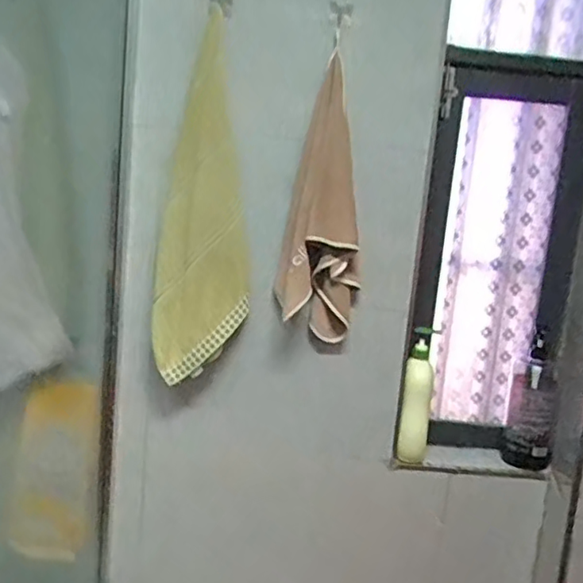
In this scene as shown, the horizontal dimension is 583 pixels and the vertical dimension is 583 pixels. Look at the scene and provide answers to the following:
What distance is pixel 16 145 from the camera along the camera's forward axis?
3.344 ft

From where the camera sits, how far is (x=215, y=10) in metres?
1.037

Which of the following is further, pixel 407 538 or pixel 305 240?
pixel 407 538

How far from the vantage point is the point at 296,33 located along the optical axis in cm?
112.5

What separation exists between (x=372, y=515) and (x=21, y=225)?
903mm

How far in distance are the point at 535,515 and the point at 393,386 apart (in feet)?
1.288

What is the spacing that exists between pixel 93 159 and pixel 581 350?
3.279 feet

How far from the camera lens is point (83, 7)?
3.386 ft

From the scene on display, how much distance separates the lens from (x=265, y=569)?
4.419 ft

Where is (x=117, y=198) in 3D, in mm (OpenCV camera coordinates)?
(-307, -163, 1089)

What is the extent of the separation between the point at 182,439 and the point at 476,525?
0.629m

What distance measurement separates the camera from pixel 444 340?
4.099 feet

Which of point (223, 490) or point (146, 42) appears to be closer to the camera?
point (146, 42)

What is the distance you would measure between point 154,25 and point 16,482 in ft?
2.819

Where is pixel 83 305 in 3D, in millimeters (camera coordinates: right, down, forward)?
(-378, 25, 1117)

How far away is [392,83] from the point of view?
107.7 centimetres

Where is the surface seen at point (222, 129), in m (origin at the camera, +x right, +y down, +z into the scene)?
(-0.116, -0.274, 1.041)

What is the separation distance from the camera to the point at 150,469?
1.226 m

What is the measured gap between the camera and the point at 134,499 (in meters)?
1.225

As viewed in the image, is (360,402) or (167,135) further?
(360,402)

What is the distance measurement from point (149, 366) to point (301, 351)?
0.291 m
